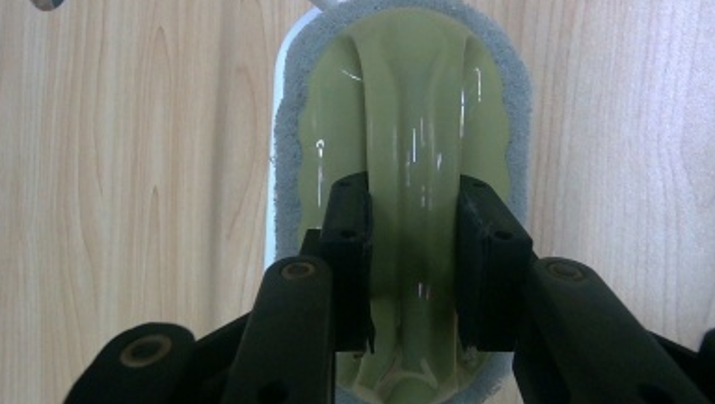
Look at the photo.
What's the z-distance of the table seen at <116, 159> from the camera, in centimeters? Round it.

I'd say 27 cm.

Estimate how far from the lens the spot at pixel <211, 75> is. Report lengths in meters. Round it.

0.24 m.

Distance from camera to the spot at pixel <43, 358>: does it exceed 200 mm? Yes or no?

yes

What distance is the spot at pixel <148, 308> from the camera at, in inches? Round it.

Roughly 10 in.

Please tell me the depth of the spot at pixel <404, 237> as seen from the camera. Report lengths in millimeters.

It's roughly 93 mm from the lens.

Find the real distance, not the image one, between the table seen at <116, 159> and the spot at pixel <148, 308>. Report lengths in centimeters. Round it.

About 10 cm apart.

